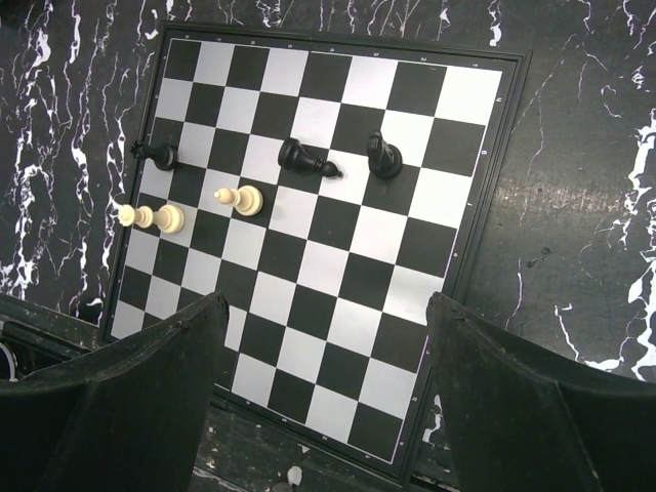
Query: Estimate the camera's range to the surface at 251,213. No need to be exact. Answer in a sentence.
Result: The distance from the camera to the surface at 251,213 is 32 cm.
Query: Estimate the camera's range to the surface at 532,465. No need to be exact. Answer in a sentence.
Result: The distance from the camera to the surface at 532,465 is 7 cm.
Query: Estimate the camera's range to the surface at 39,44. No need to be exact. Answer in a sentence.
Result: The distance from the camera to the surface at 39,44 is 46 cm.
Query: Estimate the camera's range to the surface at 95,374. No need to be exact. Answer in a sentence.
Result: The distance from the camera to the surface at 95,374 is 7 cm.
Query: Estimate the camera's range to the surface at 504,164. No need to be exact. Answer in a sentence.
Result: The distance from the camera to the surface at 504,164 is 28 cm.
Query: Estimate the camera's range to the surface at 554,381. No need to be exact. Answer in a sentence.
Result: The distance from the camera to the surface at 554,381 is 7 cm.
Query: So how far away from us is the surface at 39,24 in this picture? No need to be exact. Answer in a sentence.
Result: In this image, the depth of the surface at 39,24 is roughly 45 cm.
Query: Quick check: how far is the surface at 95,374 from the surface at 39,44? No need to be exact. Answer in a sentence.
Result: The surface at 39,44 lies at a distance from the surface at 95,374 of about 54 cm.
